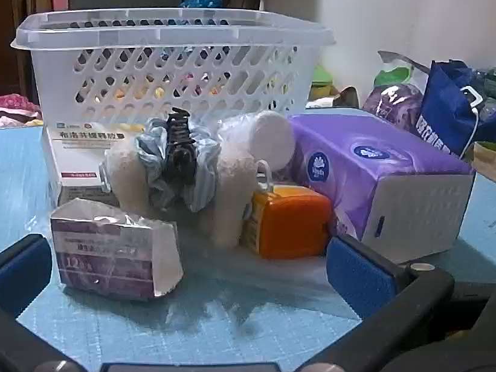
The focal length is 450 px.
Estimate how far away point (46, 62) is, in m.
0.34
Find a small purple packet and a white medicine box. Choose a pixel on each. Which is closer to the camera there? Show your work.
Small purple packet: at (116, 252), depth ≈ 23.6 cm
White medicine box: at (83, 155), depth ≈ 29.2 cm
Comparison: 23.6 < 29.2
Answer: small purple packet
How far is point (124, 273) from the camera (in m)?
0.23
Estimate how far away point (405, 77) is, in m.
1.05
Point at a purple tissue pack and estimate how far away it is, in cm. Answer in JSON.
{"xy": [382, 186], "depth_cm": 23.2}
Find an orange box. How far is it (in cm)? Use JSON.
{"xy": [288, 222], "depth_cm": 25.7}
